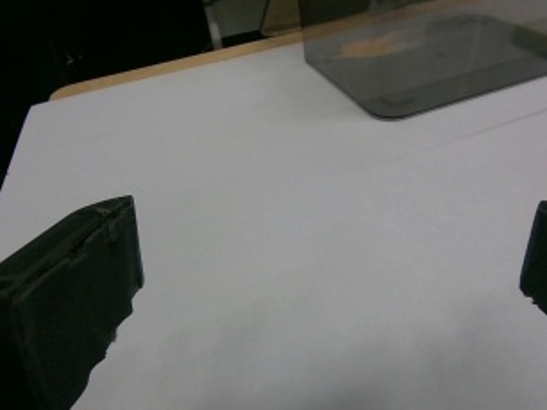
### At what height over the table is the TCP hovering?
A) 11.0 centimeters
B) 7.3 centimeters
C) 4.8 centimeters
B) 7.3 centimeters

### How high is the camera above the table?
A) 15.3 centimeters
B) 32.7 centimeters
A) 15.3 centimeters

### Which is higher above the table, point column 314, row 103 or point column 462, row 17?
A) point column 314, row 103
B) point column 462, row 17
B) point column 462, row 17

